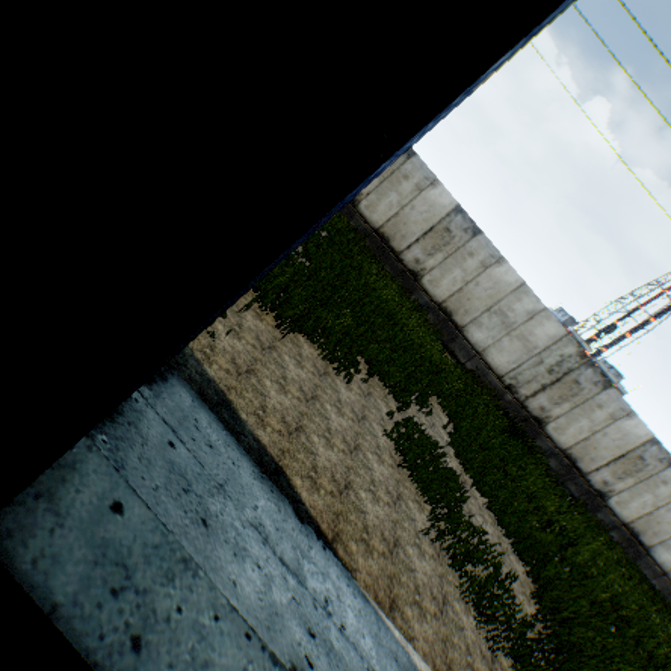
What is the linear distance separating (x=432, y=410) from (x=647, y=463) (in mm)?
11664

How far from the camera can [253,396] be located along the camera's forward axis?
6.09m

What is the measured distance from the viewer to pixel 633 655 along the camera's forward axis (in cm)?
1220

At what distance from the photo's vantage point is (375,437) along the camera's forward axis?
8.42 metres

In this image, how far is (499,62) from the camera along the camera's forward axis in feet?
3.36

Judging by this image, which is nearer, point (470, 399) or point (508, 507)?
point (508, 507)

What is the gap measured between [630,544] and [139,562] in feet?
73.5

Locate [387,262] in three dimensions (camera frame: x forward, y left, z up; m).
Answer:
(18.46, -1.92, 2.84)

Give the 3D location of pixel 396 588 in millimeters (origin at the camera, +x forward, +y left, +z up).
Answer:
(6115, -694, -2985)

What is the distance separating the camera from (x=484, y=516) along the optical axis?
10431 millimetres

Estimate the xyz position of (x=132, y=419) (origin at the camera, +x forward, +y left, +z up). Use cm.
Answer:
(358, 153, -62)

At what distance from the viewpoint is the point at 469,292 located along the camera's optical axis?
60.3 ft

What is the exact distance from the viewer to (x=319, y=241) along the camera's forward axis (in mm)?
13232

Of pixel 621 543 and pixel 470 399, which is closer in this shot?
pixel 470 399

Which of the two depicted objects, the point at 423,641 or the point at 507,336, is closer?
the point at 423,641

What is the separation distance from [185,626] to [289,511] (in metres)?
2.46

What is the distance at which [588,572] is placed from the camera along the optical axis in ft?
42.9

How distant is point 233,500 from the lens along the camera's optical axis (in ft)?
13.7

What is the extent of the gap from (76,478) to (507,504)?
11.0m

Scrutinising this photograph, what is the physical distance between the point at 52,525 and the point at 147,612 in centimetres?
69

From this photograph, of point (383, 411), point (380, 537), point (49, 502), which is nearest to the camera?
point (49, 502)

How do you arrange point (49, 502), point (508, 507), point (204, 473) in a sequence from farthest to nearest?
point (508, 507)
point (204, 473)
point (49, 502)

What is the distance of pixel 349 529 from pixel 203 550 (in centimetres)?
314
